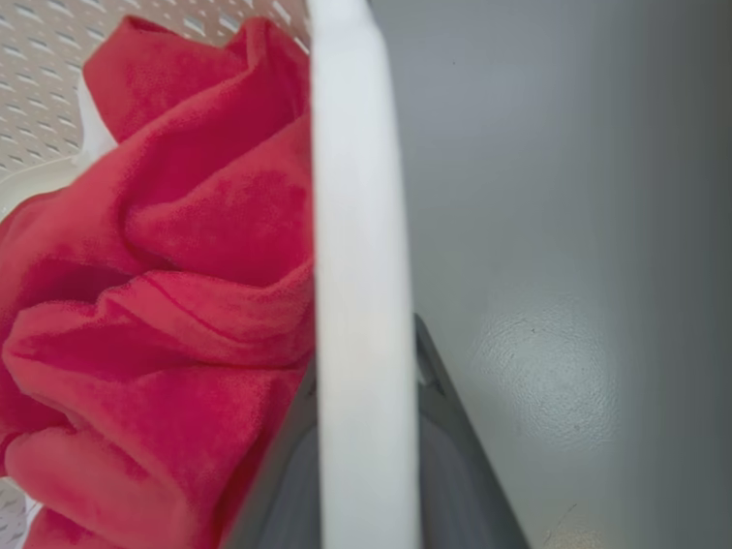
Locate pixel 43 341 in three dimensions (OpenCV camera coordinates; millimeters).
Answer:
(-85, 18, 121)

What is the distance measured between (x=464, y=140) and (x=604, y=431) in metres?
0.137

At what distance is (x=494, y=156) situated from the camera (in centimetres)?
21.6

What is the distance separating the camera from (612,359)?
192 millimetres

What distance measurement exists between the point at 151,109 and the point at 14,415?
10.6cm

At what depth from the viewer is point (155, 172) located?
11.4 centimetres

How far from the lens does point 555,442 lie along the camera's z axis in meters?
0.192

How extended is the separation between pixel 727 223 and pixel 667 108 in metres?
0.054

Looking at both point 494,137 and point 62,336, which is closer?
point 62,336

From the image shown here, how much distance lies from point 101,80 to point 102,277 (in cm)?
5.7

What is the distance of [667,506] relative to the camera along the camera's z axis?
17.9 centimetres

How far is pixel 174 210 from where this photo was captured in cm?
11.4

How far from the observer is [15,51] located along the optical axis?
179mm

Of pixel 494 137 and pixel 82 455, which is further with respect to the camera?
pixel 494 137

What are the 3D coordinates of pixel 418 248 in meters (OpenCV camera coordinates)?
(0.024, -0.012, 0.217)

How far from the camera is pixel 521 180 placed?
0.212m

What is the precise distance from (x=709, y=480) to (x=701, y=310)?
0.214ft

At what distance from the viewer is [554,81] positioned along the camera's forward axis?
216 mm

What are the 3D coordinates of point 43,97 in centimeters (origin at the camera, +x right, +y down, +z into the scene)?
(-14.1, -7.7, 20.3)

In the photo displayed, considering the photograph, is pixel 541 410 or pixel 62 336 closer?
pixel 62 336

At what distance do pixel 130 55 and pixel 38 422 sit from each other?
0.378 ft
